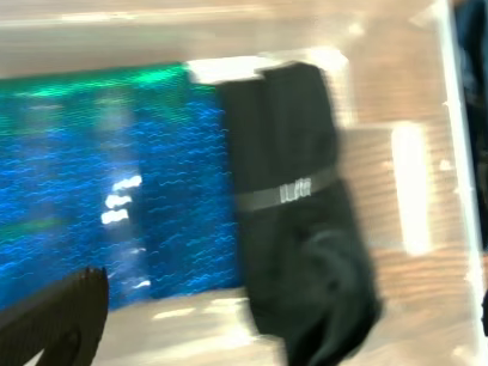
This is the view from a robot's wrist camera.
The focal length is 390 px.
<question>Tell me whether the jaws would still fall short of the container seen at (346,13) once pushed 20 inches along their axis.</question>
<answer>no</answer>
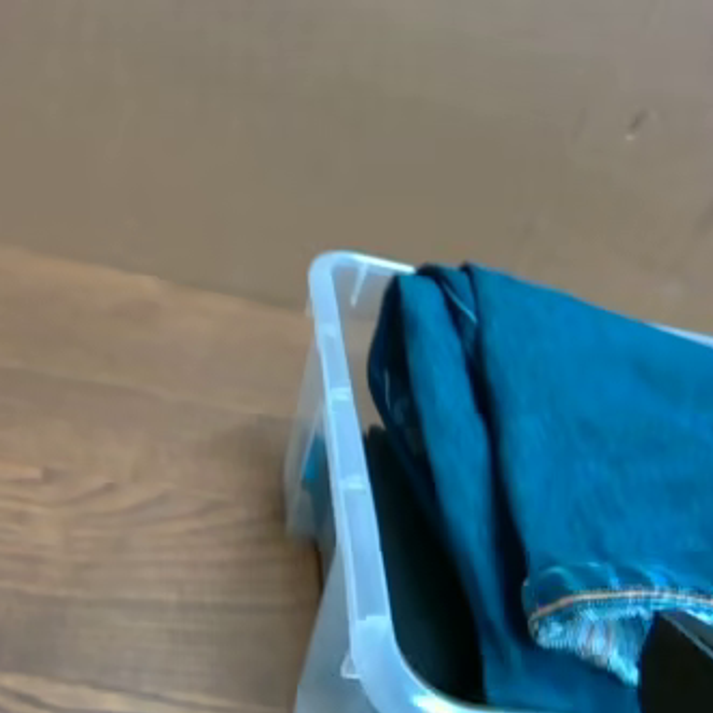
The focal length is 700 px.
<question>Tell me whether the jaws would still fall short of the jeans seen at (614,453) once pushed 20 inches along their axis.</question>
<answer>no</answer>
